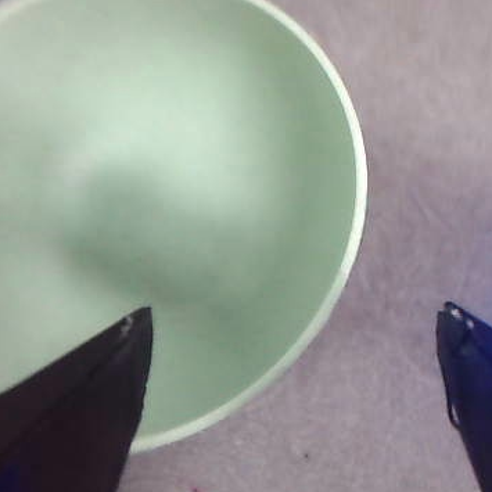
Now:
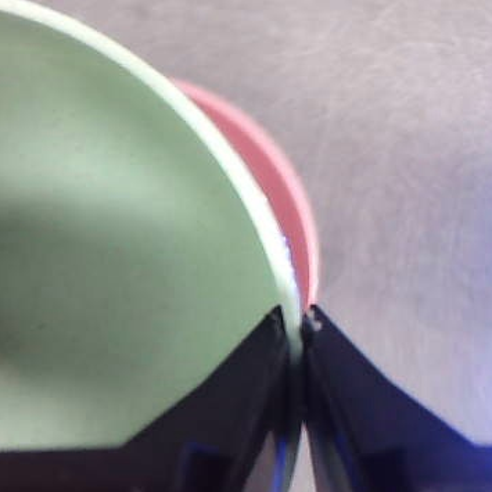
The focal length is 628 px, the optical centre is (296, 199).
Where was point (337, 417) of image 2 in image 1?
on the gripper
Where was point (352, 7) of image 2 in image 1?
[396, 31]
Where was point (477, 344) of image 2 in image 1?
hidden
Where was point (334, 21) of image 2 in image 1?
[375, 41]
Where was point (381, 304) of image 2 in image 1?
[375, 333]
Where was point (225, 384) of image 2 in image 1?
on the gripper
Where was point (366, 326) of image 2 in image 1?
[354, 354]
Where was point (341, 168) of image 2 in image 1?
hidden
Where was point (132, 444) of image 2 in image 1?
on the gripper
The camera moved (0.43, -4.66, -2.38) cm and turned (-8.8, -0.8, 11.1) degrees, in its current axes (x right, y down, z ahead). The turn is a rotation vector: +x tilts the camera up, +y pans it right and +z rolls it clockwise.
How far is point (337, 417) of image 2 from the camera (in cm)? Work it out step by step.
Match in image 1: it moves with the camera, so can't triangulate
Estimated depth ≈ 8.7 cm
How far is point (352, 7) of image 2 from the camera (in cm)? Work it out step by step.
Match in image 1: (396, 31)
Lens distortion: small
Without the rotation = (396, 31) rotated by (8.8, 0.8, -11.1) degrees = (365, -96)
Parallax in y = -96 - 7 = -103 px
Pixels from centre = -96 - 199 = -295 px
Depth = (focal length × move down - pixels from centre × move ahead) / parallax = (628 × (-4.66) - (-295) × (-2.38)) / (-103) = (-2926.48 - 702.1) / (-103) = -3628.58 / (-103) = 35.2 cm
